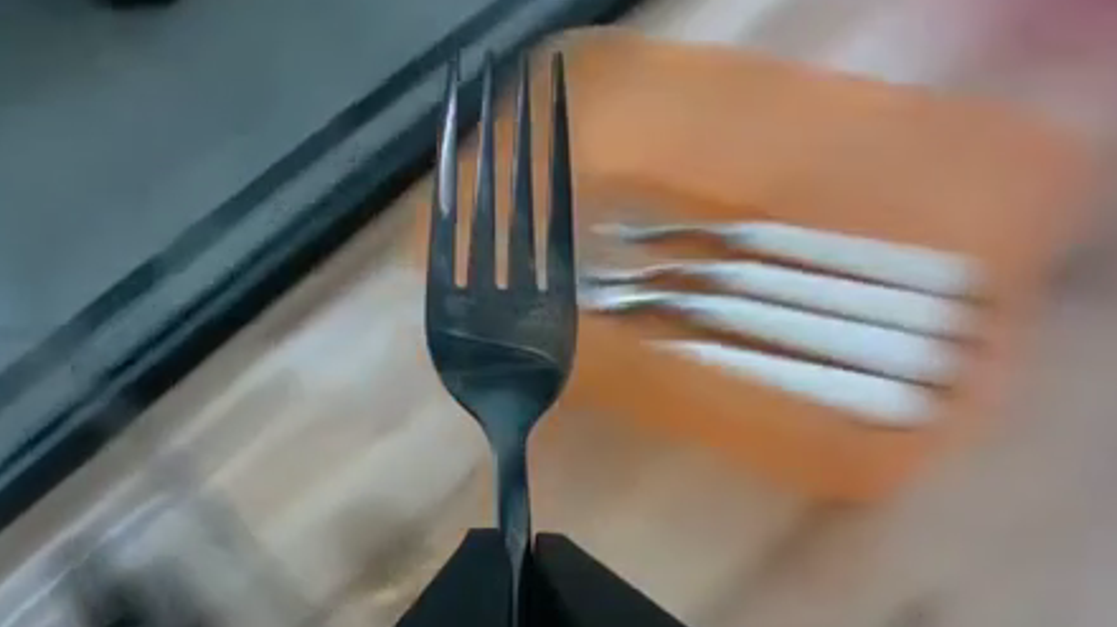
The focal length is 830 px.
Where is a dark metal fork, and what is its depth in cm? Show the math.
Position in the image: (501, 323)
Edge pixels: (427, 313), (575, 313)
Apparent size = 575 - 427 = 148 px
True size ≈ 2.3 cm
Depth = focal length * true size / apparent size = 830 * 2.3 / 148 = 12.9 cm
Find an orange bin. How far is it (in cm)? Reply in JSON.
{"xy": [722, 133], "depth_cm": 32.6}
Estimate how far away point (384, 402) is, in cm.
34.2
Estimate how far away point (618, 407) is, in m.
0.31
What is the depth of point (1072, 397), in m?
0.28
